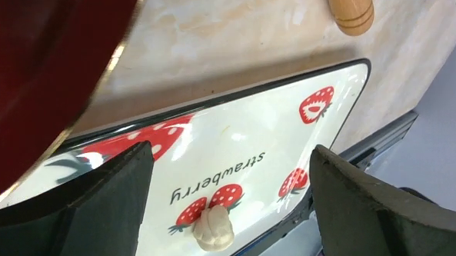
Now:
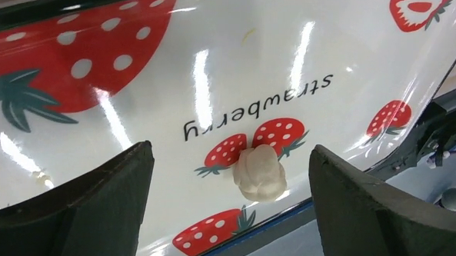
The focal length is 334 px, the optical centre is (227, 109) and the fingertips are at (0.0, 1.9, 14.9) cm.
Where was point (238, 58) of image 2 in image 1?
[215, 145]
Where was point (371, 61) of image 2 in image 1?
[286, 143]
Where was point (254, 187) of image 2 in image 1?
[214, 238]
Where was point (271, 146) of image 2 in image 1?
[221, 206]
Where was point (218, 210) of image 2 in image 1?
out of view
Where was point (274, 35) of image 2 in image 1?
[237, 130]
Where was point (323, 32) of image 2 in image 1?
[263, 126]
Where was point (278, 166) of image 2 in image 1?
[228, 221]
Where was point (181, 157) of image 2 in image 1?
[164, 217]
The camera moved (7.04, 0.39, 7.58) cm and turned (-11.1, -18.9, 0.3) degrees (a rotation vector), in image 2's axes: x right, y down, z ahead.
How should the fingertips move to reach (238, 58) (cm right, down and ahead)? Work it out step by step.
In image 1: (215, 145)
Lens distortion: small
Without the rotation = (215, 145) rotated by (11.1, 18.9, -0.3) degrees = (328, 79)
Parallax in x = 328 - 238 = 90 px
Pixels from centre = 328 - 227 = 101 px
Depth = (focal length × move right - pixels from centre × move ahead) / parallax = (334 × 7.04 - 101 × 7.58) / 90 = (2351.36 - 765.58) / 90 = 1585.78 / 90 = 17.6 cm
Right of the camera = (x - centre x) × depth / focal length = (238 - 227) × 17.6 / 334 = 0.6 cm
Down from the camera = (y - centre y) × depth / focal length = (58 - 109) × 17.6 / 334 = -2.7 cm
Offset = (right, down, depth) - fingertips = (0.6, -2.7, 17.6) - (0.0, 1.9, 14.9) = (0.6, -4.6, 2.7) cm
Between the fingers? no
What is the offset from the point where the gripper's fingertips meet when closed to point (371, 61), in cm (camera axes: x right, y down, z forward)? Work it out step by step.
In image 1: (286, 143)
Lens distortion: small
Without the rotation = (286, 143) rotated by (11.1, 18.9, -0.3) degrees = (412, 77)
Parallax in x = 412 - 371 = 41 px
Pixels from centre = 412 - 227 = 185 px
Depth = (focal length × move right - pixels from centre × move ahead) / parallax = (334 × 7.04 - 185 × 7.58) / 41 = (2351.36 - 1402.3) / 41 = 949.06 / 41 = 23.1 cm
Right of the camera = (x - centre x) × depth / focal length = (371 - 227) × 23.1 / 334 = 10.0 cm
Down from the camera = (y - centre y) × depth / focal length = (61 - 109) × 23.1 / 334 = -3.3 cm
Offset = (right, down, depth) - fingertips = (10.0, -3.3, 23.1) - (0.0, 1.9, 14.9) = (10.0, -5.2, 8.2) cm
Between the fingers? no
